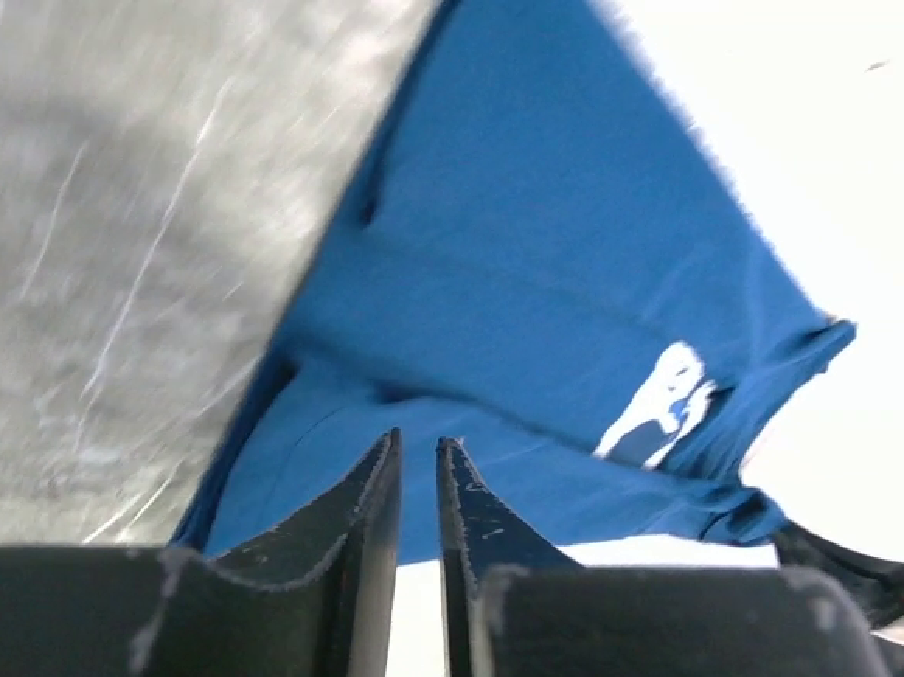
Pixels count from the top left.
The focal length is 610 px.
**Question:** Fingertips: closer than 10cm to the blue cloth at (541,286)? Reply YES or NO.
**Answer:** NO

